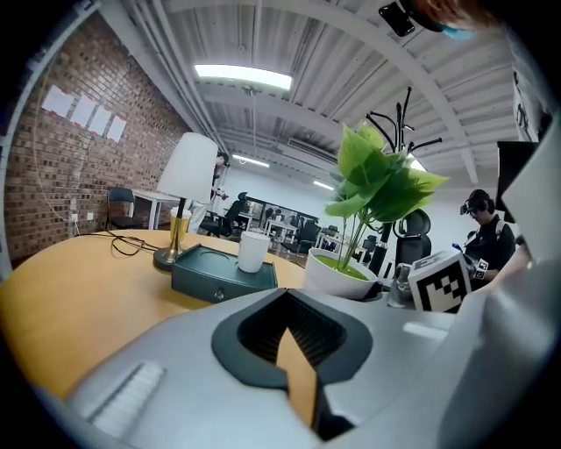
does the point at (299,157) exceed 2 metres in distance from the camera Yes
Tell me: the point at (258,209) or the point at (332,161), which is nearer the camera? The point at (332,161)
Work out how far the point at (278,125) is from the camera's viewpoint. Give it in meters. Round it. 2.6 metres
